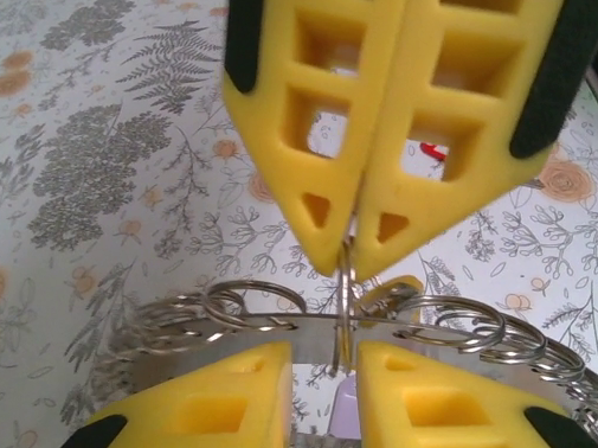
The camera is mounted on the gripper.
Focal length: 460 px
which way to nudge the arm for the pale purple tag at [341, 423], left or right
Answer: right
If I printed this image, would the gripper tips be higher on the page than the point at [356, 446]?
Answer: yes
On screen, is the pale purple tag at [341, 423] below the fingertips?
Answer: yes
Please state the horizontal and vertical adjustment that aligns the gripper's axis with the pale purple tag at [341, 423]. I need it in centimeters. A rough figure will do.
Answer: right: 1 / down: 13
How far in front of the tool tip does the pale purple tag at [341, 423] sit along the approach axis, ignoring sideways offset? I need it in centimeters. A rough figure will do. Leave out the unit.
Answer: 9
